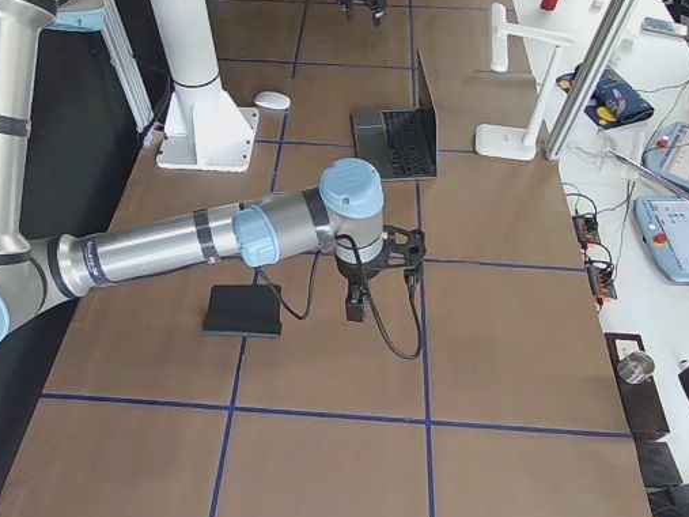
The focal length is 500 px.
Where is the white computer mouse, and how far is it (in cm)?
(272, 99), 156.5 cm
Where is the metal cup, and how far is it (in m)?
(638, 366), 1.086 m
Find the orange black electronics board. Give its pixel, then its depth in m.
(601, 275), 1.289 m
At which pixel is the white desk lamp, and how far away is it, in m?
(504, 142), 1.447 m
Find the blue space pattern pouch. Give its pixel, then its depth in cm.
(613, 99), 172.4 cm
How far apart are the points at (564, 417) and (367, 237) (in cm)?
64.3
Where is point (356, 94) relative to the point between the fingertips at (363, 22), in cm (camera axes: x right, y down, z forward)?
-0.2, 10.2, 26.7
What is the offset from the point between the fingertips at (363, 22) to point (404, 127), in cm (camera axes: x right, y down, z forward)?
13.5, 23.7, 16.2
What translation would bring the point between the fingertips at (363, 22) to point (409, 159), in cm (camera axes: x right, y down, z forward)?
13.7, 35.4, 7.6
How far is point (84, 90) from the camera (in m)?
1.28
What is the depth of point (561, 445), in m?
0.98
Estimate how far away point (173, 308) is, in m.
1.16
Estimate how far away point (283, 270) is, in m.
1.22
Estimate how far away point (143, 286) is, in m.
1.19
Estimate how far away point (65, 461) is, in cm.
96.4
